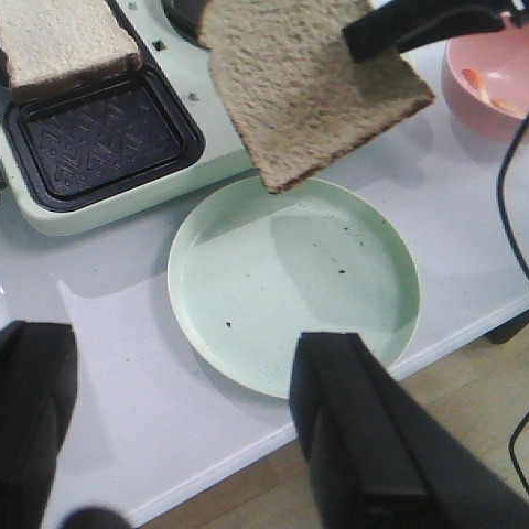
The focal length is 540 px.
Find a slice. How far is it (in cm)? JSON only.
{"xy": [62, 44], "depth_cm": 45.0}
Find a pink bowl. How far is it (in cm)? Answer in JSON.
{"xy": [505, 60], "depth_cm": 52.0}
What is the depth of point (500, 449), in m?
1.17
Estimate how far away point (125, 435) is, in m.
0.37
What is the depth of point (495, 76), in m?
0.52
